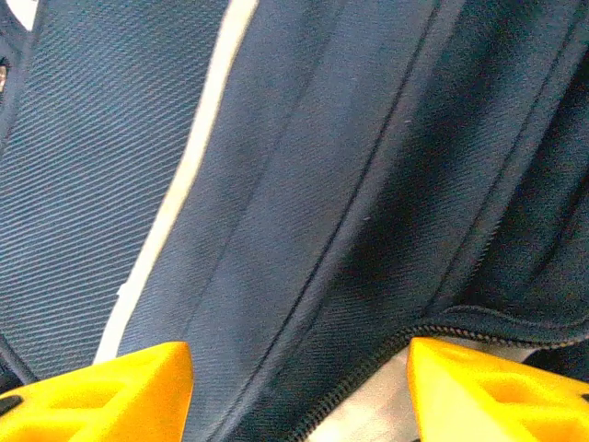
Input: I need to point straight at the zipper @ (399, 340). How much left/right, how much up/down? [cm] Roughly is fine. Tell me briefly.
Output: Adjust 3 centimeters to the right and 0 centimeters up.
